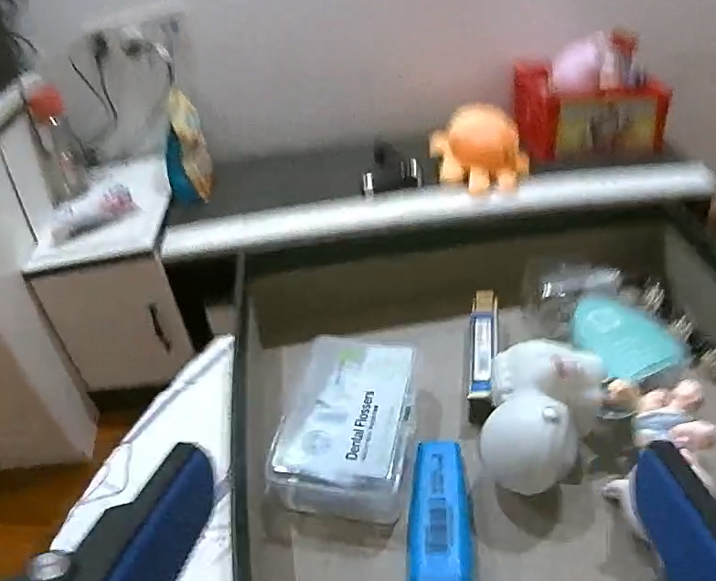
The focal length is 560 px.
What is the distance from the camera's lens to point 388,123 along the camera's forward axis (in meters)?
1.309

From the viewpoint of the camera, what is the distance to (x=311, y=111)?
1.268 m

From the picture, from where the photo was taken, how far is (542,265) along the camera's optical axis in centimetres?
34.1

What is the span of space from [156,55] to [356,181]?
21.15 inches

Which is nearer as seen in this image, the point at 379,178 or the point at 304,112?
the point at 379,178

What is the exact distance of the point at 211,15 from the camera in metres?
1.101

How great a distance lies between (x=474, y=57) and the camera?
4.011ft

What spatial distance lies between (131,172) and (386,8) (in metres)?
0.683

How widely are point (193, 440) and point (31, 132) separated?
42.21 inches

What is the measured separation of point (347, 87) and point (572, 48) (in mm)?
564

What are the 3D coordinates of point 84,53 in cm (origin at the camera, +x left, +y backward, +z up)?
(63.4, -109.3, 53.1)

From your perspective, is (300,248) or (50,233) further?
(50,233)

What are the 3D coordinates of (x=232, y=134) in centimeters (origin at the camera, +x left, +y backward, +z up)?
(30.1, -127.9, 36.6)

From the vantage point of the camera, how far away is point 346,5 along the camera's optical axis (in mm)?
1122

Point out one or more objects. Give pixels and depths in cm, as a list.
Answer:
- red box (593, 110): 110.2 cm
- orange plush octopus (479, 147): 105.1 cm
- round grey toy (529, 439): 21.9 cm
- long blue case (440, 531): 22.2 cm
- grey open tray (241, 421): 23.8 cm
- teal egg-shaped case (625, 334): 27.1 cm

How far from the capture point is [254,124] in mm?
1271

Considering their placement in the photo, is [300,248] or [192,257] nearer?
[300,248]

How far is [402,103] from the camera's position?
50.37 inches
